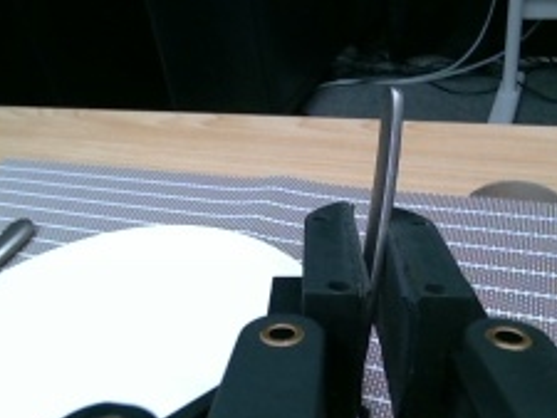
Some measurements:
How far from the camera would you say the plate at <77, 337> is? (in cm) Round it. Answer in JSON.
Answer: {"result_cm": 24}
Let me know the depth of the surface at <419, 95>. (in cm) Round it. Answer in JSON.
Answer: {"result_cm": 170}
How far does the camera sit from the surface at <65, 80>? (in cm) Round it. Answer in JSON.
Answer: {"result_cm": 143}
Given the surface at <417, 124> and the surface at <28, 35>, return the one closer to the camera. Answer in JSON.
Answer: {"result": "surface at <417, 124>"}
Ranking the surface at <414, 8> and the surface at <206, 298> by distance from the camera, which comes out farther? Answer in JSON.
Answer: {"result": "surface at <414, 8>"}
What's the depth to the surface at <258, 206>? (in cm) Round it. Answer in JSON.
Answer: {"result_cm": 30}
